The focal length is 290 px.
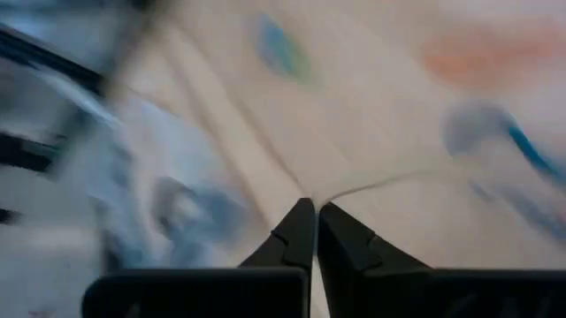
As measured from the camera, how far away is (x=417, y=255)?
0.636ft

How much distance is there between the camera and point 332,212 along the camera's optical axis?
9.0 cm

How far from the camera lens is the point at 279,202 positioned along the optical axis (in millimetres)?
274

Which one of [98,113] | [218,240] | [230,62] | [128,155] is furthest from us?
[98,113]

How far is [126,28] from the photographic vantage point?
23.51 inches

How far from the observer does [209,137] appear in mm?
366

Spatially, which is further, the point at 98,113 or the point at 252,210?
the point at 98,113

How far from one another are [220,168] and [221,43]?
0.190 m

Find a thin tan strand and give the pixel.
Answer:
(371, 185)

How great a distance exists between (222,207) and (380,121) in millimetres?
190

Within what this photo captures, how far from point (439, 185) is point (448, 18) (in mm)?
133

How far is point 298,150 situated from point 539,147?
6.93 inches

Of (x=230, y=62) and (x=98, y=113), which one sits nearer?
(x=230, y=62)

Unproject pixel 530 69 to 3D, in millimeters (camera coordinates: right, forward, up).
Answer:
(159, 183, 59)

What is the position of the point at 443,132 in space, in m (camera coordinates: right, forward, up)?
(0.114, 0.204, 0.020)

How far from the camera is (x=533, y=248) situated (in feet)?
0.526

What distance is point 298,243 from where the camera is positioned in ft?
0.226

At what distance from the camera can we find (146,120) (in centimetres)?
48.4
